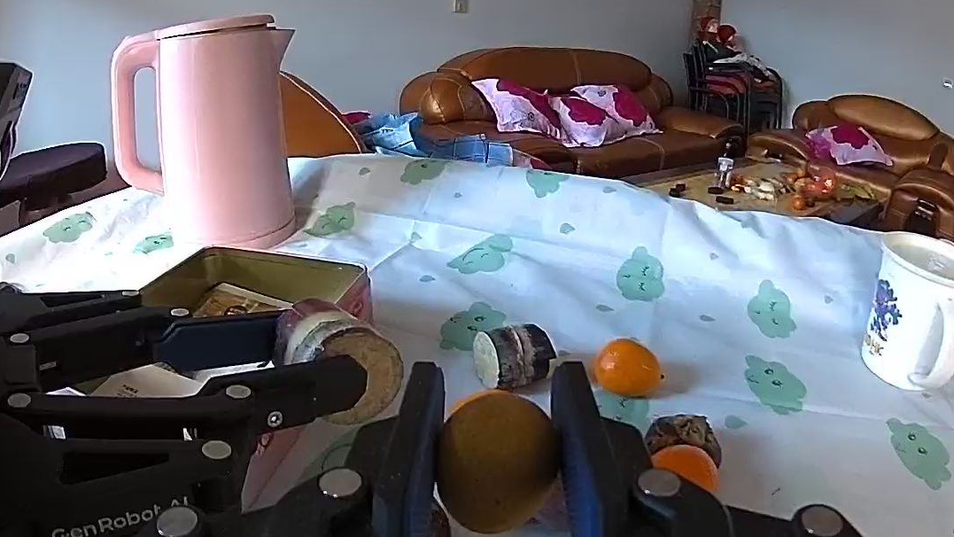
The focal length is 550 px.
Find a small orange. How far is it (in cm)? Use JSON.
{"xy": [626, 369], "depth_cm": 31.3}
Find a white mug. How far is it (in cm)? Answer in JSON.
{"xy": [931, 285], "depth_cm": 28.1}
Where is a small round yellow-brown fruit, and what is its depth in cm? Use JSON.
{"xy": [498, 449], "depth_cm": 9.7}
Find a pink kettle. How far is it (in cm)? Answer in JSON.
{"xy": [222, 177], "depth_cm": 47.2}
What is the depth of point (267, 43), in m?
0.46
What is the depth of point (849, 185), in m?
2.03
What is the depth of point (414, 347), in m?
0.37
